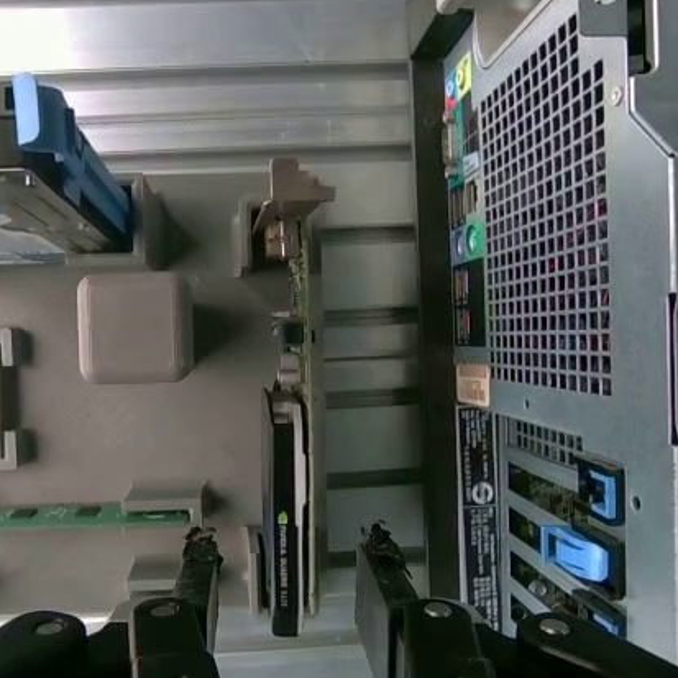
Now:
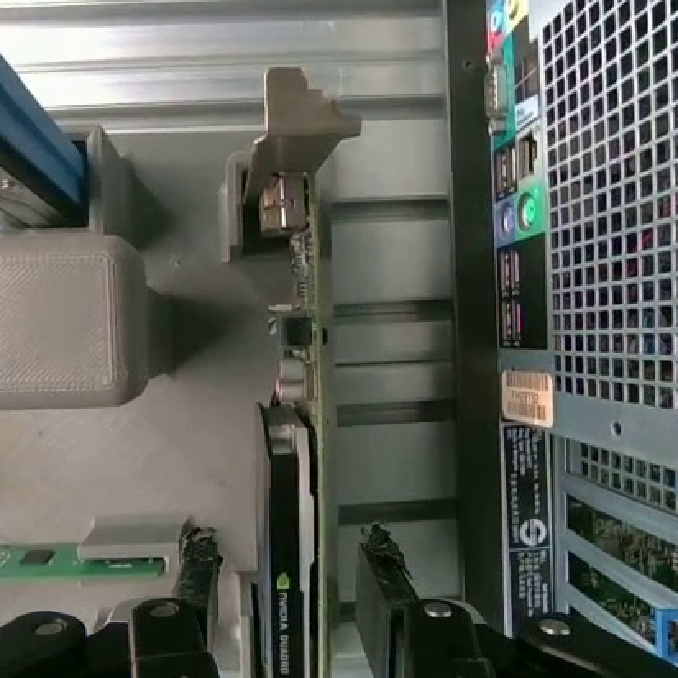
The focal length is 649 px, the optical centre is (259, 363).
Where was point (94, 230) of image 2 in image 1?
[137, 255]
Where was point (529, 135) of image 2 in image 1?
[473, 181]
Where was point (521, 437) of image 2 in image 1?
[472, 417]
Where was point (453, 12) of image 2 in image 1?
[418, 79]
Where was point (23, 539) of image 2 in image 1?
[76, 498]
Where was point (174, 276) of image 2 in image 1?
[196, 288]
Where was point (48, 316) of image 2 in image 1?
[133, 323]
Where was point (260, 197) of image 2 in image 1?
[265, 231]
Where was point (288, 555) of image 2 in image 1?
[286, 501]
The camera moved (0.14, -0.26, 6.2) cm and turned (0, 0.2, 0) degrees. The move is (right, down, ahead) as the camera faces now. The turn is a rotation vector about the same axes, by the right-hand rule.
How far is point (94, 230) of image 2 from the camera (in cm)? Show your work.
In image 1: (137, 255)
Lens distortion: small
Without the rotation = (137, 255) rotated by (0, -0.2, 0) degrees = (135, 255)
Parallax in x = 135 − 94 = 41 px
Pixels from centre = 135 − 259 = -124 px
Depth = (focal length × move right − pixels from centre × move ahead) / parallax = (649 × 0.14 − (-124) × 6.2) / 41 = (90.86 − (-768.8)) / 41 = 859.66 / 41 = 21.0 cm
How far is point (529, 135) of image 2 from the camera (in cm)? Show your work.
In image 1: (473, 181)
Lens distortion: small
Without the rotation = (473, 181) rotated by (0, -0.2, 0) degrees = (470, 181)
Parallax in x = 470 − 529 = -59 px
Pixels from centre = 470 − 259 = 211 px
Depth = (focal length × move right − pixels from centre × move ahead) / parallax = (649 × 0.14 − 211 × 6.2) / (-59) = (90.86 − 1308.2) / (-59) = -1217.34 / (-59) = 20.6 cm
